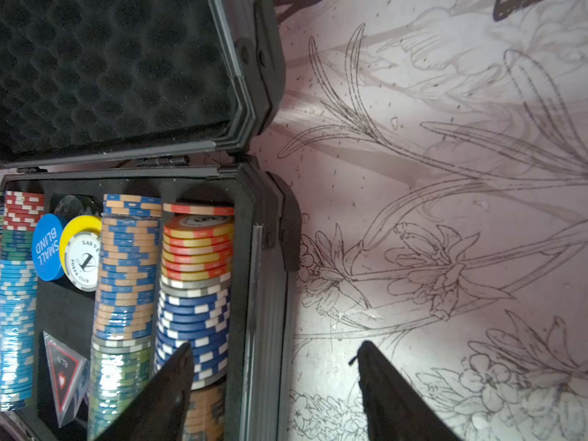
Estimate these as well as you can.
distance from camera to pixel (x=408, y=344)? 13.2 cm
Work out how far pixel (x=484, y=132) is from pixel (x=408, y=344). 10.2 cm
How far from the camera would you say pixel (x=394, y=68) is? 13.6 cm
How far is pixel (x=484, y=132) from where the picture was taken? 12.1 cm
Give the depth of pixel (x=147, y=54) relative to the camera. 12.5 cm
Can you tell how far pixel (x=410, y=204) is from the camera? 13.2 cm
Compute the depth of pixel (x=494, y=74) in camera coordinates. 12.0 cm
